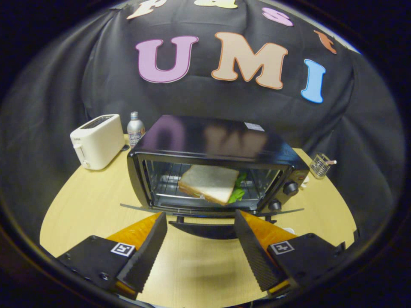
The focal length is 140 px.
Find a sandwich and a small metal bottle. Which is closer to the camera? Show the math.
Sandwich: at (210, 184), depth ~ 26.3 cm
Small metal bottle: at (135, 128), depth ~ 41.3 cm
Depths: 26.3 < 41.3
Closer: sandwich
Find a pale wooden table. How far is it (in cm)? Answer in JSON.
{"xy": [98, 196], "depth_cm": 29.9}
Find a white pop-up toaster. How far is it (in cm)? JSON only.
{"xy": [98, 141], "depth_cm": 35.9}
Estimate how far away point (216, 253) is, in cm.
22.0
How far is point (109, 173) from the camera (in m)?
0.391
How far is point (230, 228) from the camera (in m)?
0.277
